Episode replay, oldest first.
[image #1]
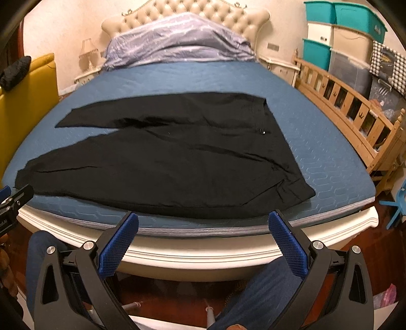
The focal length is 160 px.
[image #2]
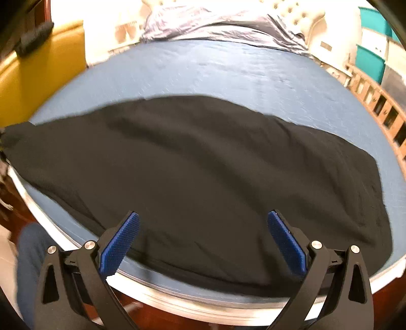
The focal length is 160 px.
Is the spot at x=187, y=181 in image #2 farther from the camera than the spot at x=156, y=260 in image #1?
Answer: No
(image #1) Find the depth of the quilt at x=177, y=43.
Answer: 40.3 in
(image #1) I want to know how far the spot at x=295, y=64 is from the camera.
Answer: 62.7 in
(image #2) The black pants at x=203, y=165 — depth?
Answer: 7.3 in
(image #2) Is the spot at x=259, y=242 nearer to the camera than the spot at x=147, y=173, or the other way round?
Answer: The spot at x=259, y=242
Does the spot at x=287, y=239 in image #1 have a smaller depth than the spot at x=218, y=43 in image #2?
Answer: Yes
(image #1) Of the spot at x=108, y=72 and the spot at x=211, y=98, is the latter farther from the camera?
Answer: No
